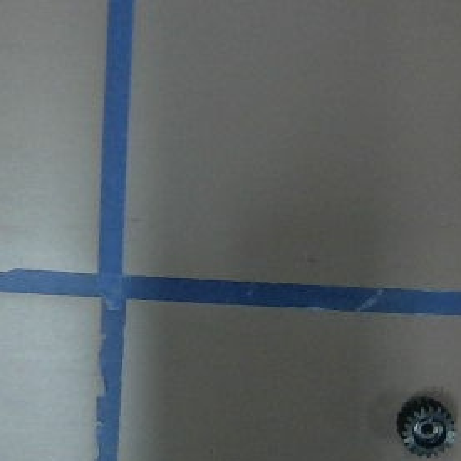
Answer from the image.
Width of the small dark bearing gear please. Use a full sentence.
The real-world width of the small dark bearing gear is close to 2.3 centimetres.
